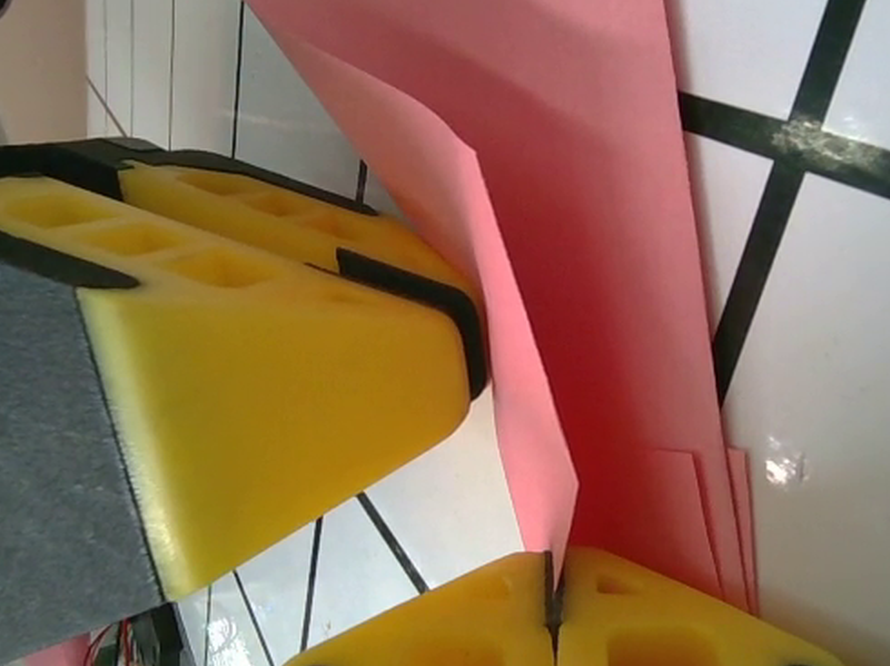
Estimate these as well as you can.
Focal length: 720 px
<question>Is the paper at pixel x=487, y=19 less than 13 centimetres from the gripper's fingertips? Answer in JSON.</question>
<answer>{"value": true}</answer>
